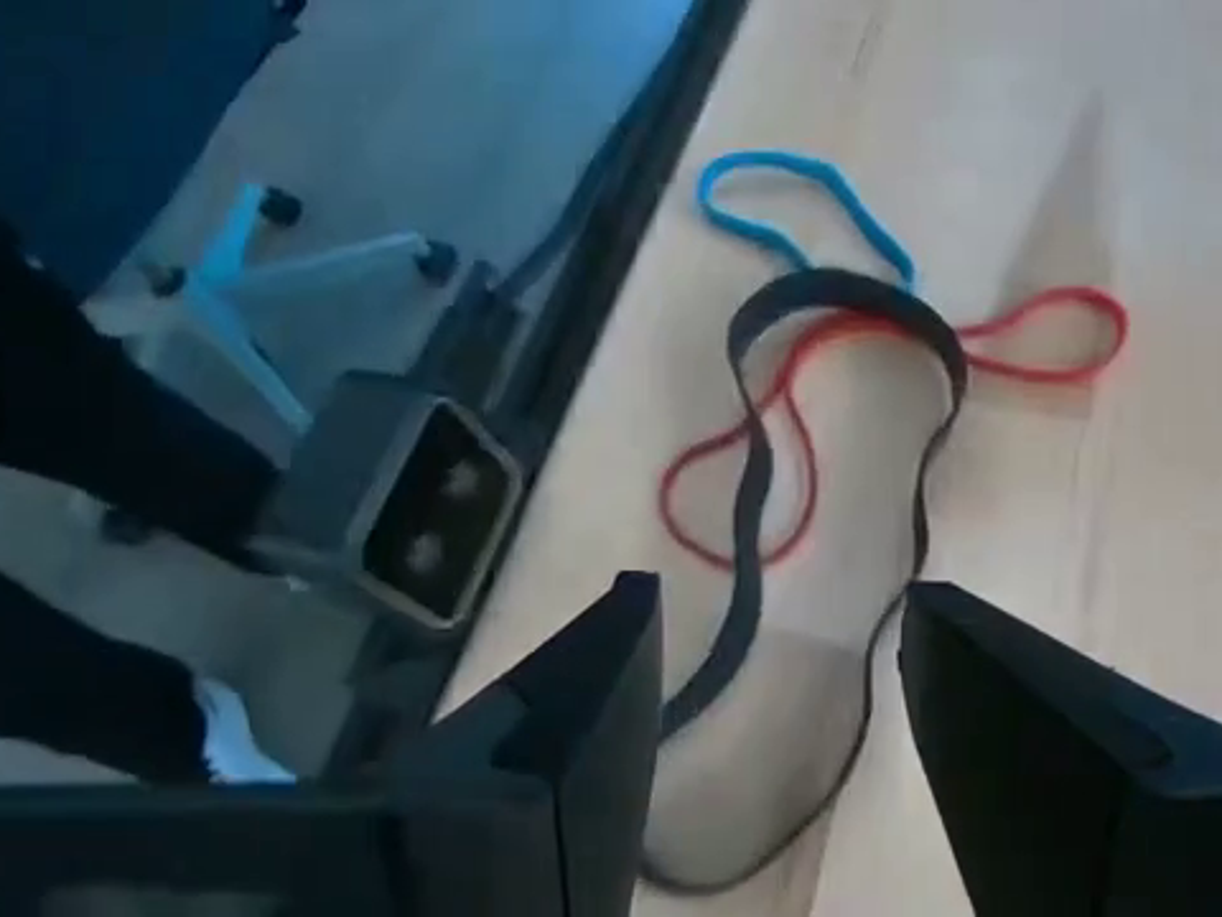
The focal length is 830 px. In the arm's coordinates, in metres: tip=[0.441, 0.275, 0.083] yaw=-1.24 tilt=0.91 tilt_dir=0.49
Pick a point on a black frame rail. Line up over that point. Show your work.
Black frame rail: at (609, 230)
Where the gripper would land: (839, 733)
Offset right in the picture ≈ -0.058 m
Offset up in the picture ≈ 0.149 m
Picture right, in the arm's axes = (cos(yaw), sin(yaw)) = (cos(-1.24), sin(-1.24)) = (0.325, -0.946)
Picture up, in the arm's axes = (-sin(yaw), cos(yaw)) = (0.946, 0.325)
Move = offset right * picture right + offset up * picture up = -0.058 * (0.325, -0.946) + 0.149 * (0.946, 0.325) = (0.122, 0.103) m
Target = tip + move = (0.441, 0.275) + (0.122, 0.103) = (0.563, 0.378) m
Distance to move = sqrt(0.122^2 + 0.103^2) = 0.160 m
Already lined up (within 0.02 m)? 0.160 >= 0.02, so no
